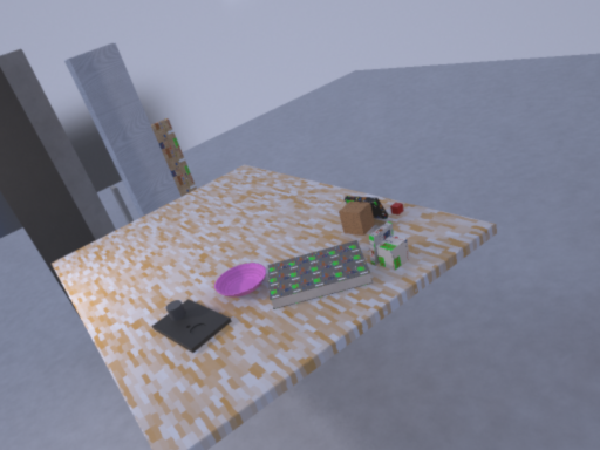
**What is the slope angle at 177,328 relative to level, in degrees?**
0 degrees

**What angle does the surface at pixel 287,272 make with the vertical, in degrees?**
90 degrees

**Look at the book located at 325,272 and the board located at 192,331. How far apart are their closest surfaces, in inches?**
4.0 in

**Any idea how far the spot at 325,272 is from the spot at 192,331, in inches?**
13.3 in

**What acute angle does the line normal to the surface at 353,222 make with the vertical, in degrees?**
90 degrees

